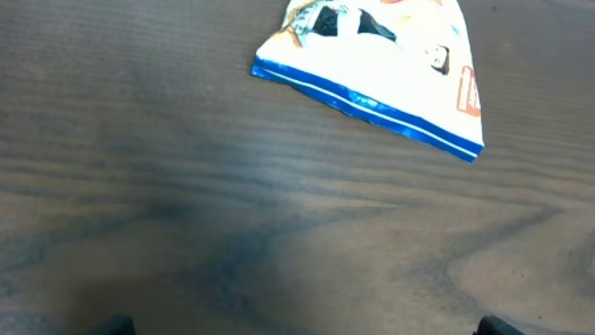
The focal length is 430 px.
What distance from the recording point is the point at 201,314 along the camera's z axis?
0.580 feet

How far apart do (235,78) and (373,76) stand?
0.241ft

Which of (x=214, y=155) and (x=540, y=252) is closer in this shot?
(x=214, y=155)

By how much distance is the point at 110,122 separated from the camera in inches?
7.94

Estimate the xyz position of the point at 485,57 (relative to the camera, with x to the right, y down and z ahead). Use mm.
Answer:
(132, -77, 300)

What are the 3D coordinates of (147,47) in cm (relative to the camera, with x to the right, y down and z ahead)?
(-7.8, -6.2, 22.5)

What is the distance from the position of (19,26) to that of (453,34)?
228 mm

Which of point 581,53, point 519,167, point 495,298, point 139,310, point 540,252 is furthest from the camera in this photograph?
point 581,53

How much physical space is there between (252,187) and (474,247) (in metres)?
0.125

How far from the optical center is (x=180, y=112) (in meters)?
0.214

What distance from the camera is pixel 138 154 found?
0.652 feet

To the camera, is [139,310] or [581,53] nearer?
[139,310]

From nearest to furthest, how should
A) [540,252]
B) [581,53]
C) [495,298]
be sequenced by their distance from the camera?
[495,298]
[540,252]
[581,53]

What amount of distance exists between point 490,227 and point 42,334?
0.731 feet

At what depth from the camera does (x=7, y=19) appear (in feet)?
0.688

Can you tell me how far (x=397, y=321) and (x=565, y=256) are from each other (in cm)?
12.1

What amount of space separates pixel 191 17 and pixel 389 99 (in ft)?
0.389

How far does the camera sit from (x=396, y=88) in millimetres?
231

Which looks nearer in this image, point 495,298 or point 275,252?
point 275,252

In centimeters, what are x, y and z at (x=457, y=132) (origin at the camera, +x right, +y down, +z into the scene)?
(8.9, -2.0, 23.7)

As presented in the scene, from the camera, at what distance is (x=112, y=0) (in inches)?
9.11

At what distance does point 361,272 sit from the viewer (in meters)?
0.205

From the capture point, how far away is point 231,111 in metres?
0.223
